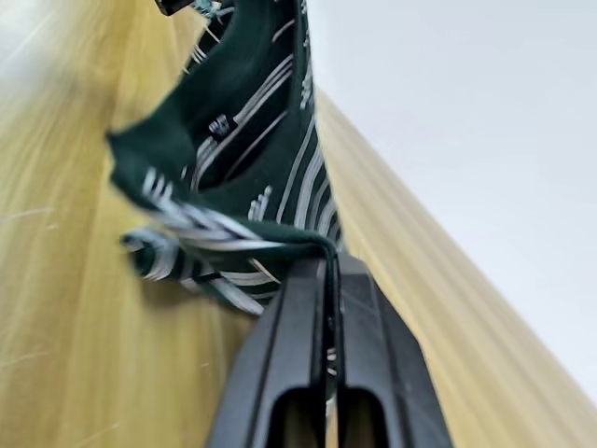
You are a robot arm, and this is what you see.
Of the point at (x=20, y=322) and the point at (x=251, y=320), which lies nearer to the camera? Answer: The point at (x=20, y=322).
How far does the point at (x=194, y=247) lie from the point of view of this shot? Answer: About 9.5 centimetres.
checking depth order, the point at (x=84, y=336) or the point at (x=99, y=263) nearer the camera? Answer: The point at (x=84, y=336).
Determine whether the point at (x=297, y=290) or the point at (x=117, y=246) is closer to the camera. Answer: The point at (x=297, y=290).
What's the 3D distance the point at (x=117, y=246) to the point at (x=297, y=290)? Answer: About 18.6 centimetres.
